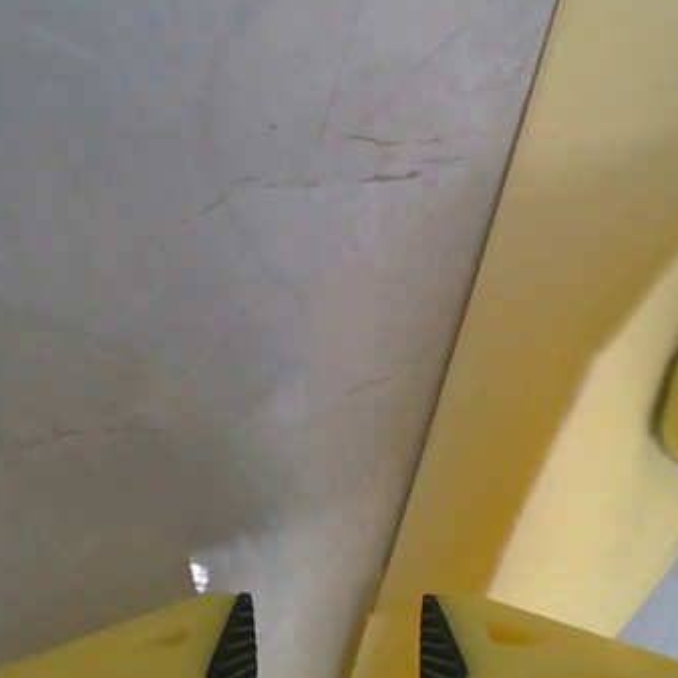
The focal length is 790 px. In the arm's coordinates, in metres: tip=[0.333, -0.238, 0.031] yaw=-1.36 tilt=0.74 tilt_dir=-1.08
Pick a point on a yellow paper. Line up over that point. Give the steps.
Yellow paper: pixel (674, 196)
Going straight down, the gripper lands at: (269, 586)
Gap right in the image ≈ 0.068 m
Gap up in the image ≈ 0.047 m
Image right, in the arm's axes = (cos(yaw), sin(yaw)) = (cos(-1.36), sin(-1.36)) = (0.209, -0.978)
Image up, in the arm's axes = (-sin(yaw), cos(yaw)) = (0.978, 0.209)
Move = gap right × image right + gap up × image up = 0.068 × (0.209, -0.978) + 0.047 × (0.978, 0.209) = (0.060, -0.057) m
Target = tip + move = (0.333, -0.238) + (0.060, -0.057) = (0.393, -0.295) m
Length of the move = √(0.060² + (-0.057)²) = 0.083 m
Lined up before moving (within 0.02 m)? 0.083 ≥ 0.02, so no
